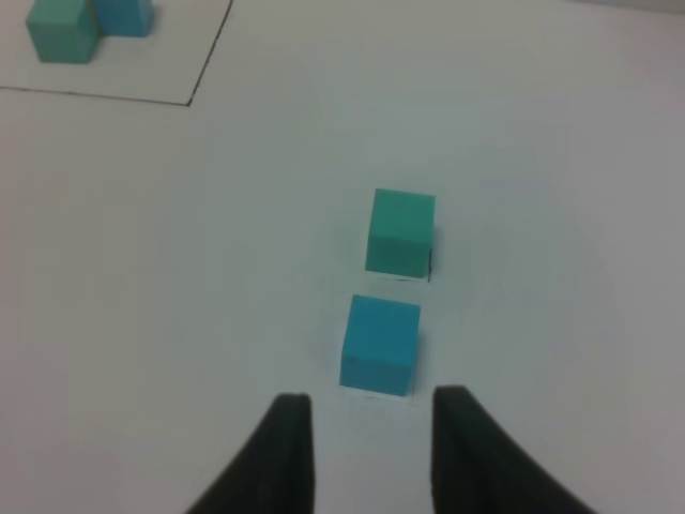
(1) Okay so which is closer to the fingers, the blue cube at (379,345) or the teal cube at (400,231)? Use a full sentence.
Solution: Comparing distances from the fingertips to the blue cube at (379,345) and to the teal cube at (400,231), the shorter one belongs to the blue cube.
